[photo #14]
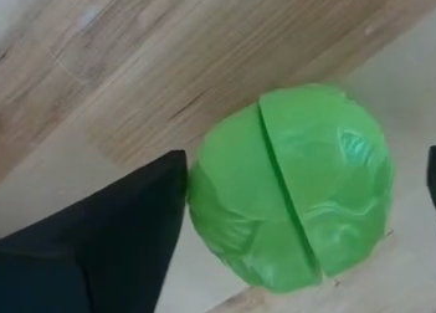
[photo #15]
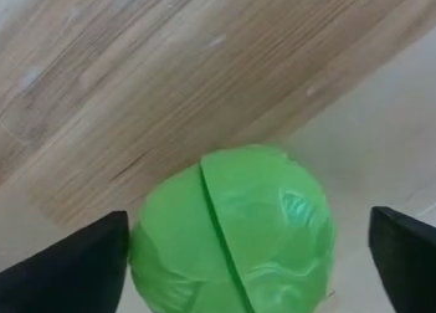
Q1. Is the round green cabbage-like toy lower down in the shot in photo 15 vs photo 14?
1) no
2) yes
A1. 2

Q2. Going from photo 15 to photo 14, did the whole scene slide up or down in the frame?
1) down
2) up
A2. 2

